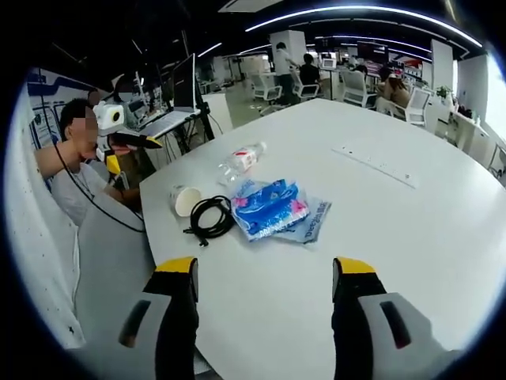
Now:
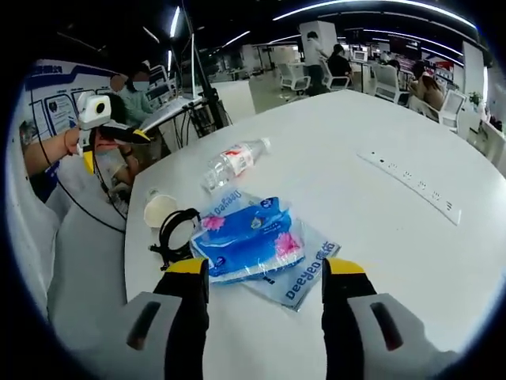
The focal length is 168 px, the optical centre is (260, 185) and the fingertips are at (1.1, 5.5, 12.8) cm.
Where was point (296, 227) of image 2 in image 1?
[302, 194]
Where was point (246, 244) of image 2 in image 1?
[270, 209]
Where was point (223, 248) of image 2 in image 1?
[256, 212]
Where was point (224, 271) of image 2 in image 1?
[257, 230]
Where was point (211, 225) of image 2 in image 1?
[239, 203]
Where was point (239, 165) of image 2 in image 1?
[246, 162]
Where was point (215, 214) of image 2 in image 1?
[238, 196]
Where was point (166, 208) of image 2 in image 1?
[194, 198]
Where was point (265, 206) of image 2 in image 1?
[276, 185]
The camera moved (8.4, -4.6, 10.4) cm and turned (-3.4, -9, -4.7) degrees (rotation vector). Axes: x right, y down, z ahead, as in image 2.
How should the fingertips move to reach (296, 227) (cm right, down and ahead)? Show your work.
Same point in image 1: (302, 194)
Lens distortion: small
Without the rotation = (302, 194) rotated by (3.4, 9, 4.7) degrees = (331, 189)
Parallax in y = 189 - 227 = -38 px
Pixels from centre = 189 - 185 = 4 px
Depth = (focal length * move down - pixels from centre * move ahead) / parallax = (168 * (-4.6) - 4 * 10.4) / (-38) = (-772.8 - 41.6) / (-38) = -814.4 / (-38) = 21.4 cm
Right of the camera: about 4.7 cm
Down from the camera: about 5.7 cm
Offset = (right, down, depth) - fingertips = (4.7, 5.7, 21.4) - (1.1, 5.5, 12.8) = (3.6, 0.2, 8.6) cm
Is that point where the fingertips would close? no
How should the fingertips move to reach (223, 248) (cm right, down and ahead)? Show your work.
Same point in image 1: (256, 212)
Lens distortion: small
Without the rotation = (256, 212) rotated by (3.4, 9, 4.7) degrees = (281, 203)
Parallax in x = 281 - 223 = 58 px
Pixels from centre = 281 - 260 = 21 px
Depth = (focal length * move right - pixels from centre * move ahead) / parallax = (168 * 8.4 - 21 * 10.4) / 58 = (1411.2 - 218.4) / 58 = 1192.8 / 58 = 20.6 cm
Right of the camera: about -4.9 cm
Down from the camera: about 8.3 cm
Offset = (right, down, depth) - fingertips = (-4.9, 8.3, 20.6) - (1.1, 5.5, 12.8) = (-6.0, 2.8, 7.8) cm
Is that point where the fingertips would close? no
